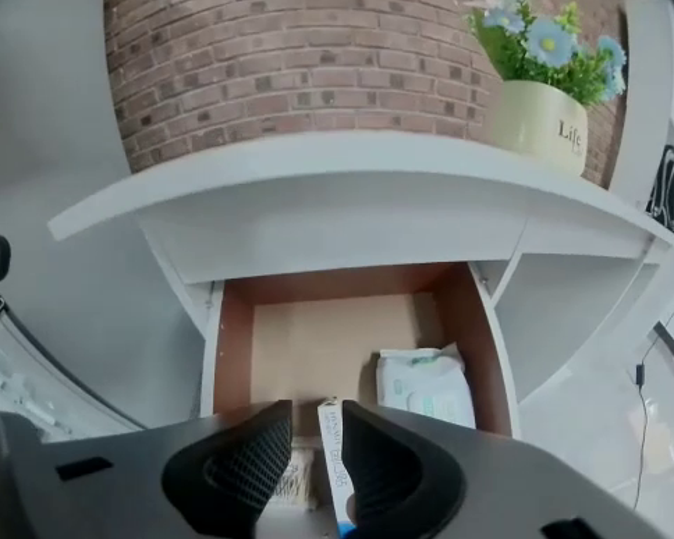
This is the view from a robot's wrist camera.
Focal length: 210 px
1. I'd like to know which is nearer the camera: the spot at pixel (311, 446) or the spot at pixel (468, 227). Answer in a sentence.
Depth-wise, of the spot at pixel (311, 446) and the spot at pixel (468, 227), the nearer is the spot at pixel (468, 227).
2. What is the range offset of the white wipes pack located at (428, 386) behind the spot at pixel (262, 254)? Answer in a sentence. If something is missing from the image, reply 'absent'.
From the viewpoint, the white wipes pack located at (428, 386) is farther than the spot at pixel (262, 254) by approximately 6.0 cm.
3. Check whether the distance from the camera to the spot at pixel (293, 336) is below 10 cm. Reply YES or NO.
NO
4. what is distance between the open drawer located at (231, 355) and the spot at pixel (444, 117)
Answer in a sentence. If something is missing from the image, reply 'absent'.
distance from the open drawer located at (231, 355) to the spot at pixel (444, 117) is roughly 79.8 cm
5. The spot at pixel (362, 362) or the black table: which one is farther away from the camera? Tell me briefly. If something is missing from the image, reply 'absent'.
absent
